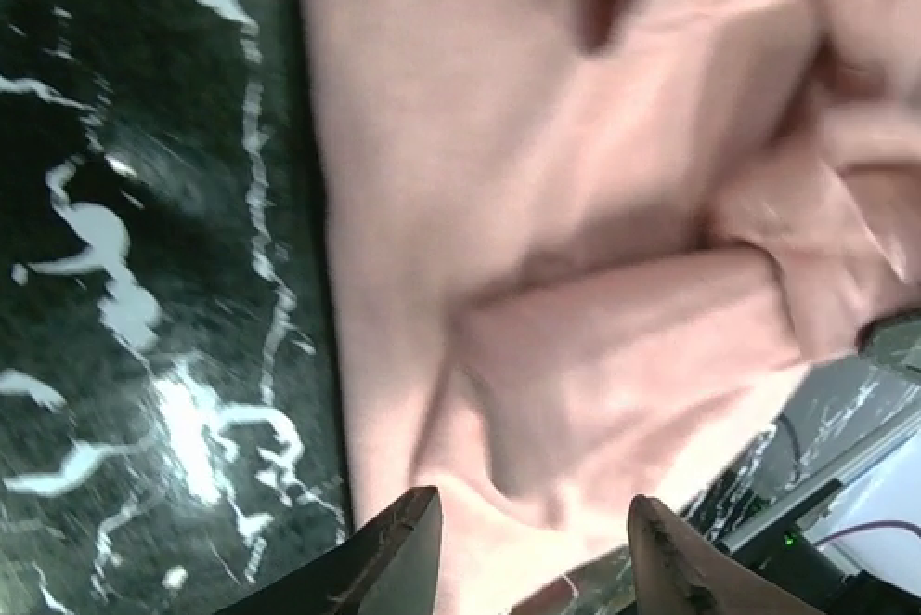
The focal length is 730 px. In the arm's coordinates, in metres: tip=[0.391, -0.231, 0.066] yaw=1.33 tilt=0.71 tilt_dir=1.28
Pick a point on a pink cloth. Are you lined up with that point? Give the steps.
Pink cloth: at (635, 190)
Going straight down, the gripper lands at: (434, 400)
Offset right in the image ≈ 0.059 m
Offset up in the image ≈ 0.031 m
Image right, in the arm's axes = (cos(yaw), sin(yaw)) = (cos(1.33), sin(1.33)) = (0.238, 0.971)
Image up, in the arm's axes = (-sin(yaw), cos(yaw)) = (-0.971, 0.238)
Move = offset right × image right + offset up × image up = 0.059 × (0.238, 0.971) + 0.031 × (-0.971, 0.238) = (-0.016, 0.065) m
Target = tip + move = (0.391, -0.231) + (-0.016, 0.065) = (0.375, -0.166) m
Length of the move = √((-0.016)² + 0.065²) = 0.067 m
Lined up (within 0.02 m)? 0.067 ≥ 0.02, so no
